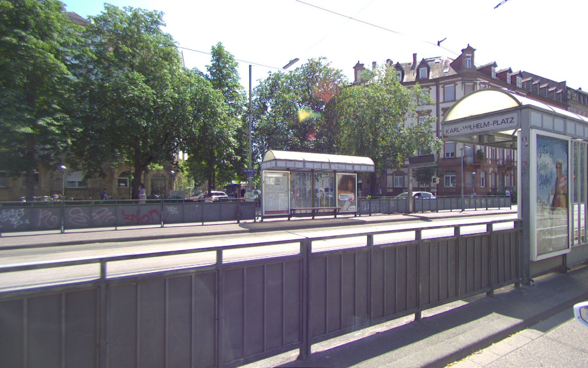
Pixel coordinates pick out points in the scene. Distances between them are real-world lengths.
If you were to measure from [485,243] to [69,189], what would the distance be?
37.7 m

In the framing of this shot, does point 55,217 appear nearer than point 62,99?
Yes

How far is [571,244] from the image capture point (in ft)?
17.9

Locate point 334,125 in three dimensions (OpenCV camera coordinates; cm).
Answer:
(365, -554, 2870)

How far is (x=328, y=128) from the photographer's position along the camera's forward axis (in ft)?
81.6

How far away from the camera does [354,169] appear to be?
45.0 ft

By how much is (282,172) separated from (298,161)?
128 cm

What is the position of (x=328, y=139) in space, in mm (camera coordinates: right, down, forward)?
(2876, -3989, 27006)

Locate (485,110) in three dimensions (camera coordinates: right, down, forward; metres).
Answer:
(3.07, -1.18, 4.89)

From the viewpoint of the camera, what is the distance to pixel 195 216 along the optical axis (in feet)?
37.5

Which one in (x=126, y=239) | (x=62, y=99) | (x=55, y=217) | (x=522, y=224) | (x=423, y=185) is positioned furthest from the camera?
(x=423, y=185)

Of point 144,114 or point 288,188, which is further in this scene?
point 144,114

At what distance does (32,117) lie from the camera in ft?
52.6

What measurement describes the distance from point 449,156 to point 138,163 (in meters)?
36.3

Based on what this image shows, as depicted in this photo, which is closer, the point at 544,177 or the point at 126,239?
the point at 544,177

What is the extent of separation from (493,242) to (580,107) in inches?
3016

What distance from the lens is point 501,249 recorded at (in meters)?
4.15

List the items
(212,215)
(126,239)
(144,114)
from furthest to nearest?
(144,114) > (212,215) > (126,239)

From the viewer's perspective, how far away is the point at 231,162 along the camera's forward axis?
26.7 meters

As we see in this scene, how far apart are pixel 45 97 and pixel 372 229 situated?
1794 centimetres

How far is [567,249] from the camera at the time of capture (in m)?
5.37

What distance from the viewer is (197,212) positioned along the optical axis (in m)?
11.5

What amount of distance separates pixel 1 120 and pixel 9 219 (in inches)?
345
